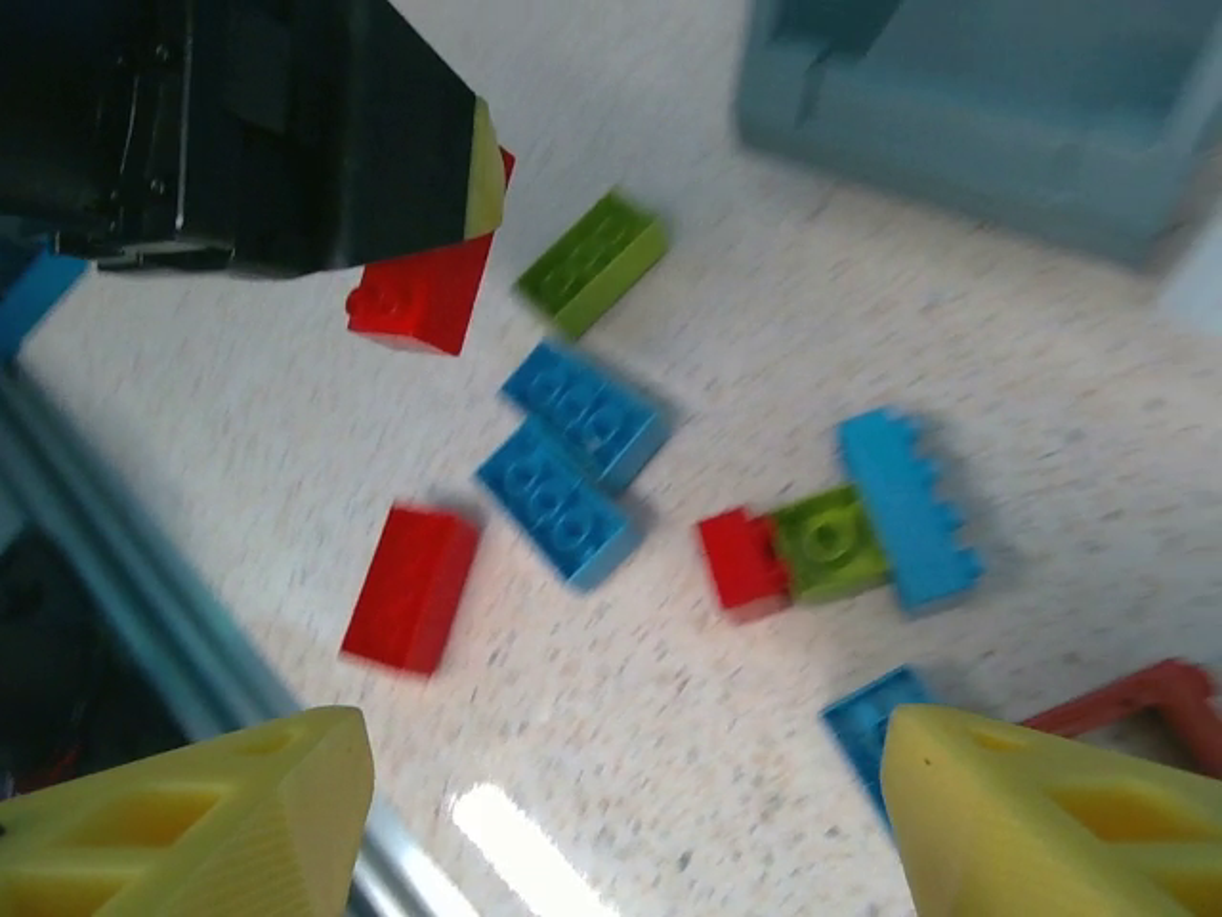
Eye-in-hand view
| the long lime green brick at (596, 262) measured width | 0.04 m. |
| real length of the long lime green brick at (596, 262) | 0.06 m. |
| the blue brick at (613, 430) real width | 0.03 m. |
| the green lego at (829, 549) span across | 0.03 m. |
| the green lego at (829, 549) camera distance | 0.24 m. |
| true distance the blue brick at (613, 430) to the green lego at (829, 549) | 0.09 m. |
